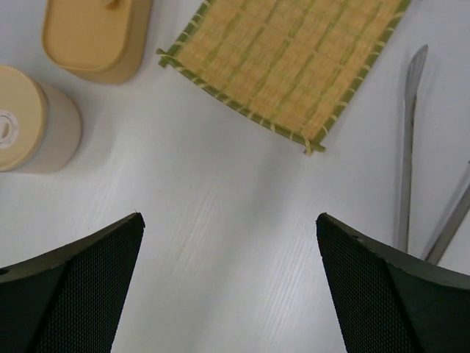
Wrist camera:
Tell me the sideways offset of the oval tan container at pixel 40,118 relative to the end effector. In cm, please. Answer in a sentence. Answer: I'd say 20.1 cm to the left.
sideways offset the lid at pixel 23,106 vs gripper
In cm, please. Tell me briefly. Answer: 22.1 cm to the left or so.
Along the gripper's pointing direction, would the oval tan container at pixel 40,118 lie beyond a 28 cm advance? Reply YES or NO. Answer: NO
